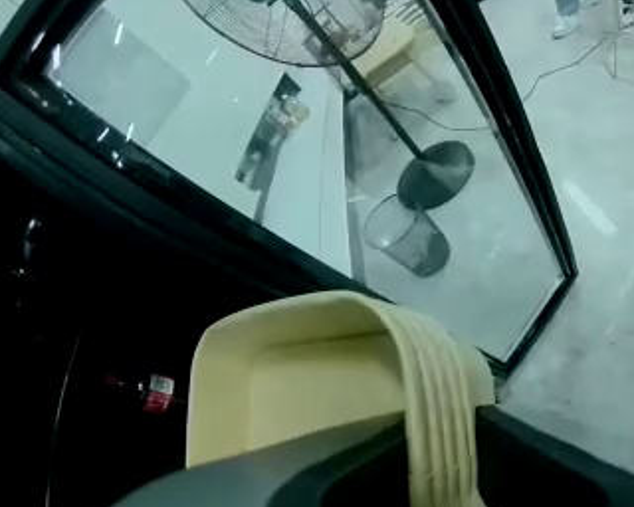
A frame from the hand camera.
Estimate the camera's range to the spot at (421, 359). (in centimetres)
8.8

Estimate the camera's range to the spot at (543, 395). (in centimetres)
60.0

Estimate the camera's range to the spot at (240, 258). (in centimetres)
31.5

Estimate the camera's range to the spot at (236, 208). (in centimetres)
31.5

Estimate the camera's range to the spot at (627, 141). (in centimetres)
64.1

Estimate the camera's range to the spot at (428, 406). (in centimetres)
8.1

